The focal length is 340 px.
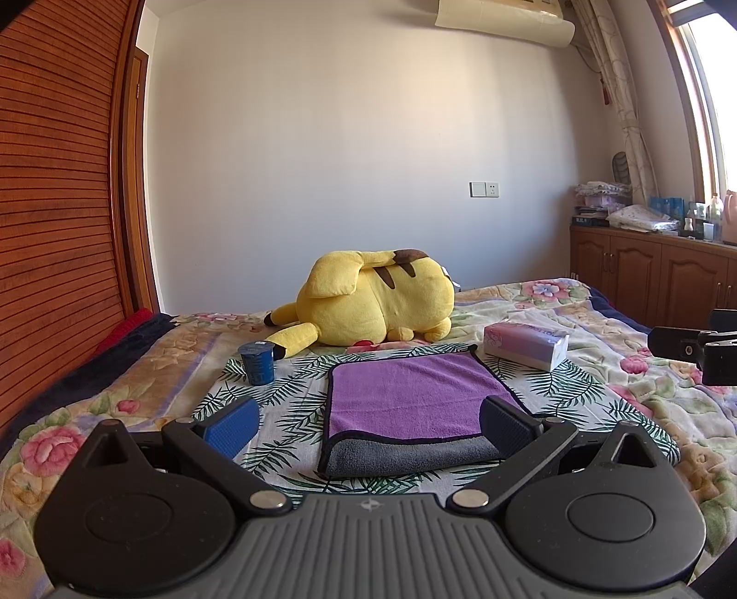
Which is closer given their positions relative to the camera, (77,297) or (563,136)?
(77,297)

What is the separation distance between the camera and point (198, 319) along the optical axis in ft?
3.234

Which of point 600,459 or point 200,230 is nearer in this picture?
point 600,459

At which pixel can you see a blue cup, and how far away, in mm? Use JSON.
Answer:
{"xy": [257, 362], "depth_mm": 581}

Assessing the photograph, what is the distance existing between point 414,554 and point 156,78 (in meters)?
2.449

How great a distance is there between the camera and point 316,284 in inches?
29.93

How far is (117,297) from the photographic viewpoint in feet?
2.547

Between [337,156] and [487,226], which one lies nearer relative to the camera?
[337,156]

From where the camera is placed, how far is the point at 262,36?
140.9 cm

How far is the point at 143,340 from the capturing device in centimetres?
74.8

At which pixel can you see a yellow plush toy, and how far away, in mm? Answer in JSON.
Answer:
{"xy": [373, 300], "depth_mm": 811}

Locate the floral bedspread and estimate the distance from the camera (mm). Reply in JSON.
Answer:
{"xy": [138, 383], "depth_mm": 571}

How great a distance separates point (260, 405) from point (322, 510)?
511 millimetres

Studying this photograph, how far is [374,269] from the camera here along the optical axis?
845 mm

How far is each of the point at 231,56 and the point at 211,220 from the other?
1024 millimetres

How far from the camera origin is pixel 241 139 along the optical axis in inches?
62.88

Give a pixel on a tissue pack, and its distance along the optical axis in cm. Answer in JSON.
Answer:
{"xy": [525, 343], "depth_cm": 59.5}

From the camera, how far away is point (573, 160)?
1.707 meters

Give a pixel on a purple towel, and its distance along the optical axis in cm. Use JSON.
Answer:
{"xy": [415, 392], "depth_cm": 53.9}

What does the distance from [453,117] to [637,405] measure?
5.739 ft

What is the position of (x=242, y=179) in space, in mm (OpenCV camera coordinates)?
(-708, -765, 1664)

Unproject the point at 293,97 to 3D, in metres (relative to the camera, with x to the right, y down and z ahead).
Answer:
(-0.433, -1.211, 1.553)
